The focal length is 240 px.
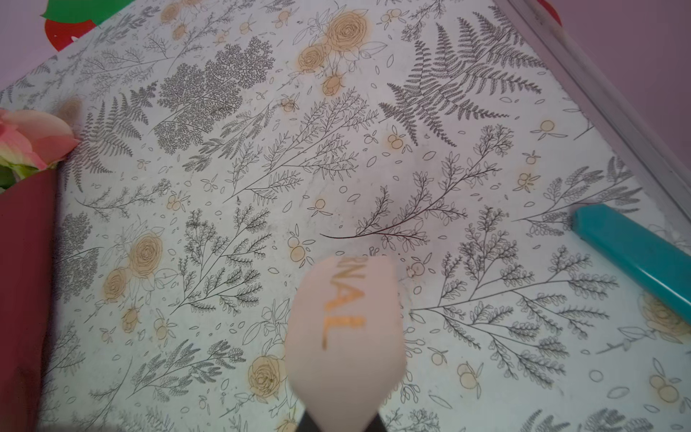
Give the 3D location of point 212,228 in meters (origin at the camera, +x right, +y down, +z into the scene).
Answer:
(-0.119, 0.016, 0.224)

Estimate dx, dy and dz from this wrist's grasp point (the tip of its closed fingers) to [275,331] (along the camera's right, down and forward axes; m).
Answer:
(-0.050, 0.038, 0.095)

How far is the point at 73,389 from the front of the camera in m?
0.221

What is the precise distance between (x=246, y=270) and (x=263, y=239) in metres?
0.028

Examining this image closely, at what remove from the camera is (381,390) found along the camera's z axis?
2.64 inches

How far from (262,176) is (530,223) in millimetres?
213

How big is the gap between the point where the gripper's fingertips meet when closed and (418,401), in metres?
0.105

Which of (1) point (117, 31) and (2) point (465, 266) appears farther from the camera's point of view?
(1) point (117, 31)

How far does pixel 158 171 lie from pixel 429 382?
0.303 m

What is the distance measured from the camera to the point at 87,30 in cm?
36.6

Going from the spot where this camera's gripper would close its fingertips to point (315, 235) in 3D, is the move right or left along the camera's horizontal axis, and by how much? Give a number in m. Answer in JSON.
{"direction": "left", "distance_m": 0.020}

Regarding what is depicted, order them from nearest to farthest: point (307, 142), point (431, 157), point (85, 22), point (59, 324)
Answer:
point (431, 157), point (307, 142), point (59, 324), point (85, 22)

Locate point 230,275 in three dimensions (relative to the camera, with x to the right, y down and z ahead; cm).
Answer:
(-9.5, 5.3, 20.9)

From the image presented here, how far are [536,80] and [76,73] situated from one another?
53.4 cm

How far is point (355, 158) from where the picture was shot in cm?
20.6

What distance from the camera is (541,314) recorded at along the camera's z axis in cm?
15.3

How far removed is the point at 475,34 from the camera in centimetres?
20.5

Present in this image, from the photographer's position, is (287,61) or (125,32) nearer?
(287,61)

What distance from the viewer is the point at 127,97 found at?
292 mm

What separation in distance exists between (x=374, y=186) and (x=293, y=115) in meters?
0.104

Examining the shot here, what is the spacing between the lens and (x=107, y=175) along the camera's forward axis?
270 millimetres

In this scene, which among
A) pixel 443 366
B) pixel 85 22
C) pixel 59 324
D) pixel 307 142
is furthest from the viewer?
pixel 85 22

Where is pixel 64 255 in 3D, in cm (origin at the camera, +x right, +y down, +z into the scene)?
(-29.7, 4.6, 26.0)

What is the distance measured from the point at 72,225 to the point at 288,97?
0.273 m

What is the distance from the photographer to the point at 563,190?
16.5 cm

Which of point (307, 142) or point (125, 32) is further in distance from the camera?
point (125, 32)

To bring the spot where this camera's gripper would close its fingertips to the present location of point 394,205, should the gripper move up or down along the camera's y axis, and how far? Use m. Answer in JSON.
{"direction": "up", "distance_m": 0.054}
